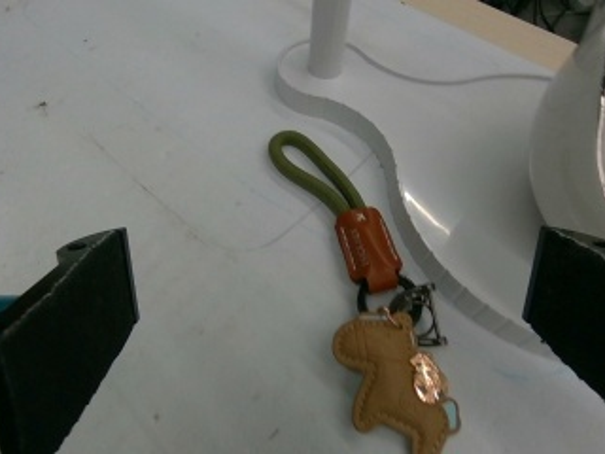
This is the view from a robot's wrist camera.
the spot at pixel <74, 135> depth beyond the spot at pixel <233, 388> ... 65 millimeters
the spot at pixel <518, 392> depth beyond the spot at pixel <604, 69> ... 31 millimeters
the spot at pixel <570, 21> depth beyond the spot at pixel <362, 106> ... 1216 millimeters
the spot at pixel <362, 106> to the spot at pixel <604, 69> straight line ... 115 millimeters
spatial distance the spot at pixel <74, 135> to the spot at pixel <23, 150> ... 27 millimeters
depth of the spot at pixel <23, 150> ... 217 millimeters
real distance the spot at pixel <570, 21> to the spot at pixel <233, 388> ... 1773 millimeters
